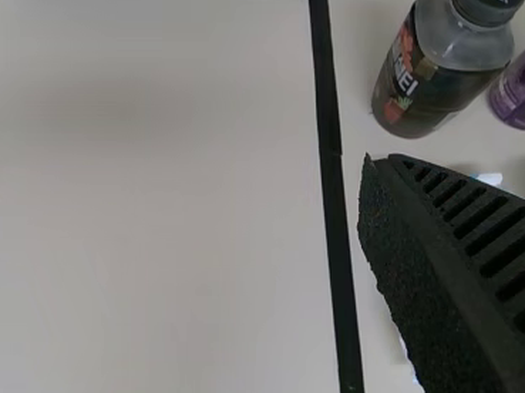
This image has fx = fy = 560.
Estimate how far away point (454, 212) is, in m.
0.092
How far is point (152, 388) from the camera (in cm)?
39.8
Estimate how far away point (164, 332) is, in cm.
41.4
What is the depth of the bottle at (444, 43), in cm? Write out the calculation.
Real span ≈ 7.7 cm
Endpoints: (411, 10), (486, 86)
Apparent span = sqrt((486 - 411)^2 + (86 - 10)^2) = 107 px
Depth = focal length * real span / apparent span = 560 * 7.7 / 107 = 40.3 cm
